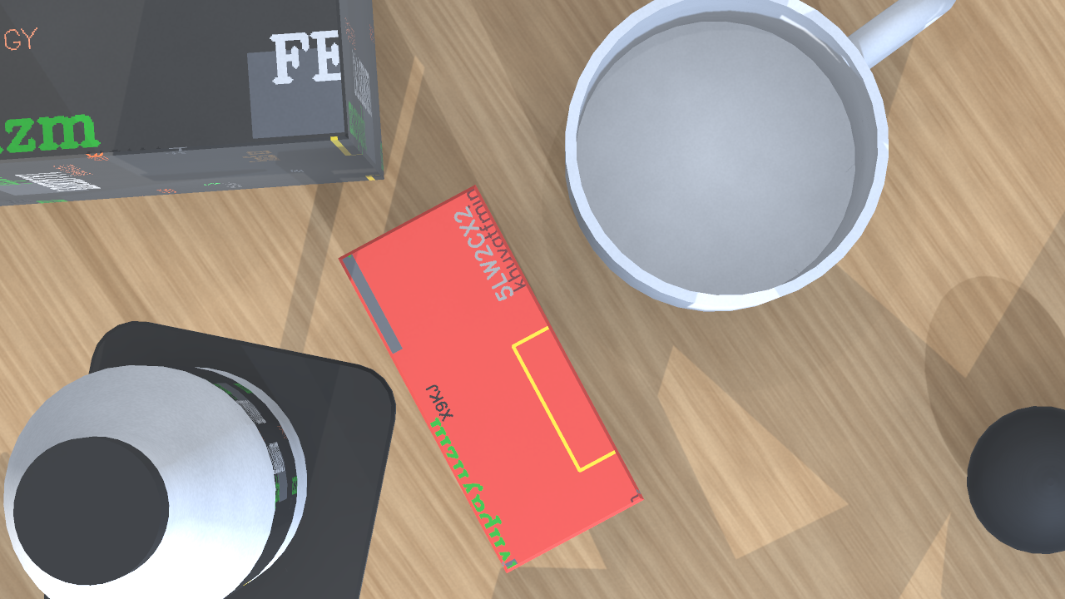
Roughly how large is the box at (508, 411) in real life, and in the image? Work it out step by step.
True size ≈ 8.9 cm
Edges: (406, 221), (575, 536)
Size in the image = √((575 − 406)² + (536 − 221)²) = 357 px
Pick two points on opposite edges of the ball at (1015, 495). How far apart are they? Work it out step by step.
True size ≈ 4.0 cm
Edges: (1015, 410), (1015, 548)
Size in the image = 548 − 410 = 138 px
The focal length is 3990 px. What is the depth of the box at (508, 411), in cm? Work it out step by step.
Depth = focal length × true size ÷ size in the image = 3990 × 8.9 ÷ 357 = 99.5 cm
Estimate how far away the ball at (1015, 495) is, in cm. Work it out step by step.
Depth = focal length × true size ÷ size in the image = 3990 × 4.0 ÷ 138 = 115.7 cm
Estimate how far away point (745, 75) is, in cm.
117.1
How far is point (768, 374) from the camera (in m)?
1.174
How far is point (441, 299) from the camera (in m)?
0.991
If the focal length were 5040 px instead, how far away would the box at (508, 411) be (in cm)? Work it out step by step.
Depth = focal length × true size ÷ size in the image = 5040 × 8.9 ÷ 357 = 125.6 cm
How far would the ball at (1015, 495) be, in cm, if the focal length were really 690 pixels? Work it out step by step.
Depth = focal length × true size ÷ size in the image = 690 × 4.0 ÷ 138 = 20.0 cm
